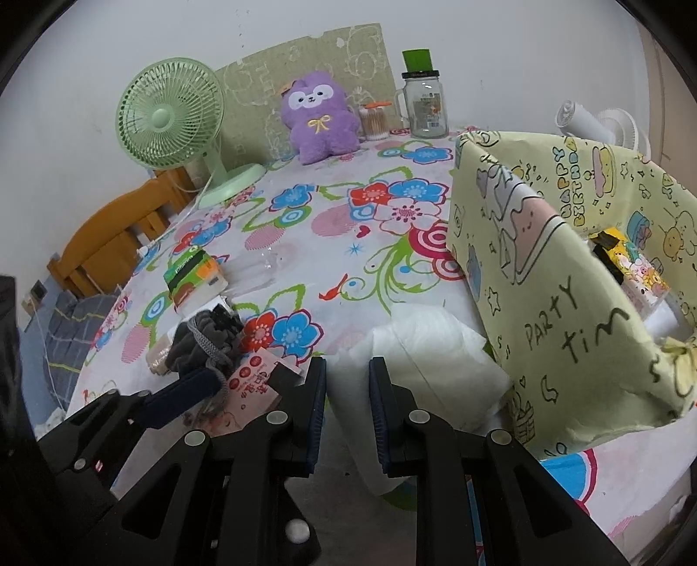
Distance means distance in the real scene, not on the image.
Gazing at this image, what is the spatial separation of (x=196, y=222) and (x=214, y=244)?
15.1 cm

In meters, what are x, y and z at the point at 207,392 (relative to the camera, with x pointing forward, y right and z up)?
(0.140, -0.084, -0.057)

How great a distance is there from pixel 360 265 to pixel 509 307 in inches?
5.41

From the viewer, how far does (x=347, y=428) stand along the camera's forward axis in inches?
4.49

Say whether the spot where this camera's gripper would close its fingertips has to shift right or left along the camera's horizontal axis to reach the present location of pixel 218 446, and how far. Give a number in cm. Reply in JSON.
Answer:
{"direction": "left", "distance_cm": 4.0}

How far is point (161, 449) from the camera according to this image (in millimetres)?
138

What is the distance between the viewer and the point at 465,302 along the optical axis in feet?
0.541

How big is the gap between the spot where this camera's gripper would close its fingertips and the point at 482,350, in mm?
77

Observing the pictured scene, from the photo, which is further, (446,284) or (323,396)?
(446,284)

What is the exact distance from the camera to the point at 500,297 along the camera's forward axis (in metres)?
0.104

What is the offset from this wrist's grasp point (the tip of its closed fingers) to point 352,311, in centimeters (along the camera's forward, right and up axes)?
(5.6, 0.3, 2.8)

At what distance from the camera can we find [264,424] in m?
0.074

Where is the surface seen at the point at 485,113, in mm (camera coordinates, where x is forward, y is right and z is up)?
(485, 346, 461)

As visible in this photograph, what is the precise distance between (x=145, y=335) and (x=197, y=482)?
0.855 ft

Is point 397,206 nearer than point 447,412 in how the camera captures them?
No

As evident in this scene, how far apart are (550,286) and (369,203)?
0.247 m

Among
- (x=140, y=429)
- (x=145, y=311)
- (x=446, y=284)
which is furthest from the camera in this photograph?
(x=145, y=311)

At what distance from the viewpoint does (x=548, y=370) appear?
6.6 cm

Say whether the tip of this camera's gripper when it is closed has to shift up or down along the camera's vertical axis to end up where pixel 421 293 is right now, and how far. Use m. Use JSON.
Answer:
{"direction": "up", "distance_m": 0.040}

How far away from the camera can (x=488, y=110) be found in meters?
0.478

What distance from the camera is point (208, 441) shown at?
64 mm

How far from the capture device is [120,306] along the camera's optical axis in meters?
0.295

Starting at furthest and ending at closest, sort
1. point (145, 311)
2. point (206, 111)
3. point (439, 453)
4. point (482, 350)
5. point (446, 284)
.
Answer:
1. point (206, 111)
2. point (145, 311)
3. point (446, 284)
4. point (482, 350)
5. point (439, 453)

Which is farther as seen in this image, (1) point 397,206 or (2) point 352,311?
(1) point 397,206

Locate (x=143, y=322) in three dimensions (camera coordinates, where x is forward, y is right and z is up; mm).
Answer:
(251, -240, -28)

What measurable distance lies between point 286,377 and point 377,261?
11.6 cm

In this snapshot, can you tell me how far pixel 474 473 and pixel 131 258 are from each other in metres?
1.002
